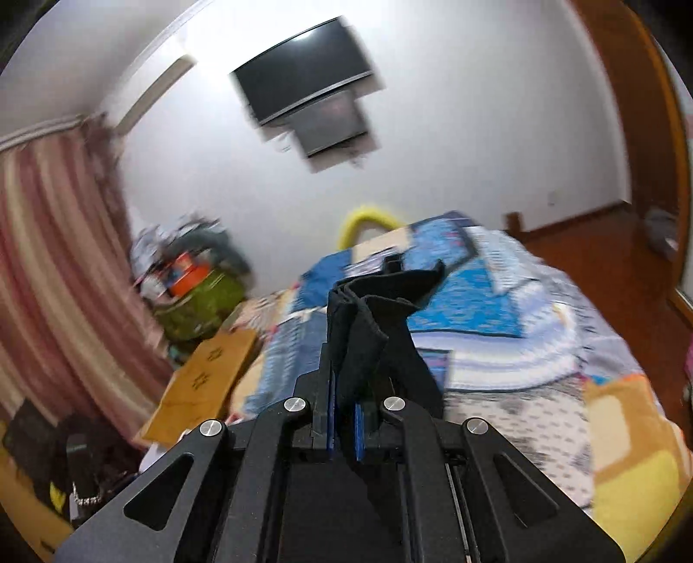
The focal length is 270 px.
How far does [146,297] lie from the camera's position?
160.9cm

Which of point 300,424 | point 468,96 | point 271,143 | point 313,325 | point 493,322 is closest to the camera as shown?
point 300,424

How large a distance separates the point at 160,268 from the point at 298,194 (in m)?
1.176

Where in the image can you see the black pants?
[368, 312]

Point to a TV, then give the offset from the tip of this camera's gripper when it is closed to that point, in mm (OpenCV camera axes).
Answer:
[303, 82], offset (-192, -1157, 1015)

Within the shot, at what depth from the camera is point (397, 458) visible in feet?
0.226

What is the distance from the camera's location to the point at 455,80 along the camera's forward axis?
3.471ft

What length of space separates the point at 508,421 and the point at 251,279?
187.7 centimetres

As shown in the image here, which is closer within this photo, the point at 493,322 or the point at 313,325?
the point at 493,322

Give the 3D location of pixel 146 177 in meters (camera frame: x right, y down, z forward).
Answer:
(-1.531, -0.873, 1.590)

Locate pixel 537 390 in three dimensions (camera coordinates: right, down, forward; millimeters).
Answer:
(301, 157, 300)

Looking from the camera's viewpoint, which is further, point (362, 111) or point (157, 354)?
point (157, 354)

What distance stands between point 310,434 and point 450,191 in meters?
1.623

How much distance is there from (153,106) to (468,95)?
7.057 feet

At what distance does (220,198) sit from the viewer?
163.4 centimetres

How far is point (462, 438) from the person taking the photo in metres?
0.065

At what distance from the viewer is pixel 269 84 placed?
116.1cm

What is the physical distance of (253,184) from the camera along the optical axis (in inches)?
61.34

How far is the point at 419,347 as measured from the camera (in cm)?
44.4
